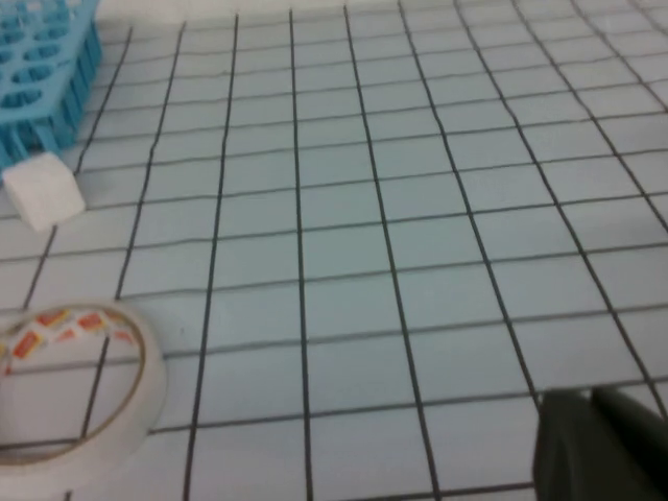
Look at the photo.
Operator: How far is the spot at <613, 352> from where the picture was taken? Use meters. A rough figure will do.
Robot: 0.26
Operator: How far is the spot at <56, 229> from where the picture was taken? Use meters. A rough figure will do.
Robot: 0.34
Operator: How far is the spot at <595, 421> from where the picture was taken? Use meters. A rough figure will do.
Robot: 0.10
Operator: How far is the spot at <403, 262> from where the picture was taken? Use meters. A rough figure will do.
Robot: 0.31
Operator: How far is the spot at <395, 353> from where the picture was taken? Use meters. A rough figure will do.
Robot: 0.27
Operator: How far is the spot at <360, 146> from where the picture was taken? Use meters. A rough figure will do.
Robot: 0.38
